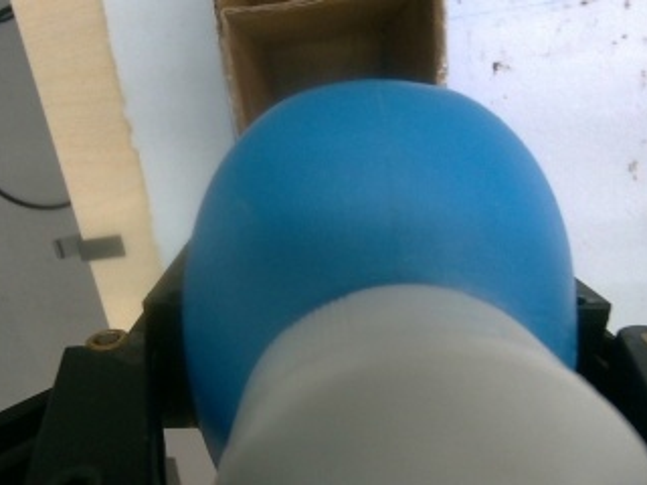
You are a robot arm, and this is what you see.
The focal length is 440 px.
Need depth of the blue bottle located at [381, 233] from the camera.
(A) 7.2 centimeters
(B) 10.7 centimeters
(A) 7.2 centimeters

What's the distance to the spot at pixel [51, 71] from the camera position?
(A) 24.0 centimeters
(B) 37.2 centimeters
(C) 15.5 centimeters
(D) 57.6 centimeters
(B) 37.2 centimeters

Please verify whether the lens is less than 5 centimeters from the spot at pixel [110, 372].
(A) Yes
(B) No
(B) No

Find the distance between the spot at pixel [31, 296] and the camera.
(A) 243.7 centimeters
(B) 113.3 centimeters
(B) 113.3 centimeters

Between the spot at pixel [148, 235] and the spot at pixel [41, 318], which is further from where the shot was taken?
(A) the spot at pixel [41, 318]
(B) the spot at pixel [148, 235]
(A) the spot at pixel [41, 318]

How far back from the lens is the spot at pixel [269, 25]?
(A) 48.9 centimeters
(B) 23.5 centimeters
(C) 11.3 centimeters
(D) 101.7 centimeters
(B) 23.5 centimeters

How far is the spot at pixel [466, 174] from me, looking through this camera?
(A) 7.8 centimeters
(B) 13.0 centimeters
(A) 7.8 centimeters

